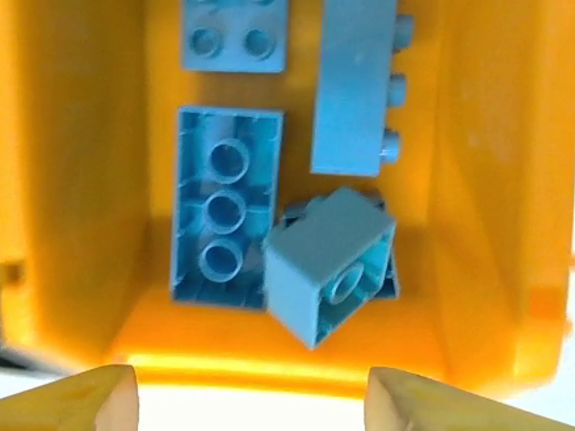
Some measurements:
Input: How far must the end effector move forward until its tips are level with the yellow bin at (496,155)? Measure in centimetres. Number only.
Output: 4.0
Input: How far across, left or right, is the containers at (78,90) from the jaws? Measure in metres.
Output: left: 0.045
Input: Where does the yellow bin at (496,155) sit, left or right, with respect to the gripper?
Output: right
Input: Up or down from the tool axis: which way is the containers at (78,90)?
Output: up
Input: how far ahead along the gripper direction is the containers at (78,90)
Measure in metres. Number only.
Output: 0.061
